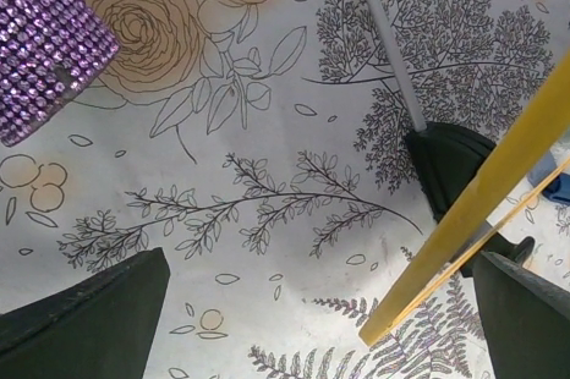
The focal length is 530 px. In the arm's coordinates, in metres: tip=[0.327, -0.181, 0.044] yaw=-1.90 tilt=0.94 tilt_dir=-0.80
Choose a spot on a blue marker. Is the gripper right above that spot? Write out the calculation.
Blue marker: at (569, 190)
Where the gripper would land: (264, 247)
Gap right in the image ≈ 0.155 m
Gap up in the image ≈ 0.017 m
Image right, in the arm's axes = (cos(yaw), sin(yaw)) = (cos(-1.90), sin(-1.90)) = (-0.323, -0.946)
Image up, in the arm's axes = (-sin(yaw), cos(yaw)) = (0.946, -0.323)
Move = gap right · image right + gap up · image up = 0.155 · (-0.323, -0.946) + 0.017 · (0.946, -0.323) = (-0.034, -0.152) m
Goal = tip + move = (0.327, -0.181) + (-0.034, -0.152) = (0.293, -0.333) m
Distance to move = √((-0.034)² + (-0.152)²) = 0.156 m
Lined up (within 0.02 m)? 0.156 ≥ 0.02, so no
